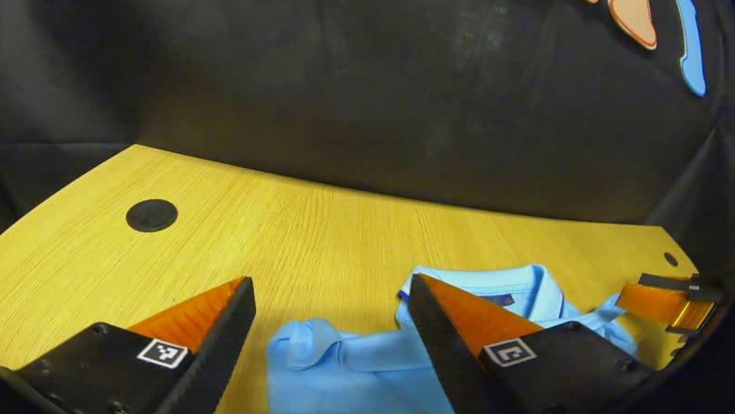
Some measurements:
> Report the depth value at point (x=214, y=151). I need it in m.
I'd estimate 0.300 meters.
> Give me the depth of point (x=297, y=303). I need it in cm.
Maybe 19.4 centimeters.
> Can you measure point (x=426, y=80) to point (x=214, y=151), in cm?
Somewhere around 24.9 centimeters.
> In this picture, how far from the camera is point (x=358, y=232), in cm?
Depth: 28.1 centimeters.
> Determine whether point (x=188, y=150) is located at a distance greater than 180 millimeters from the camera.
Yes
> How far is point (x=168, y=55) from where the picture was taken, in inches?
Estimated at 8.7 inches.
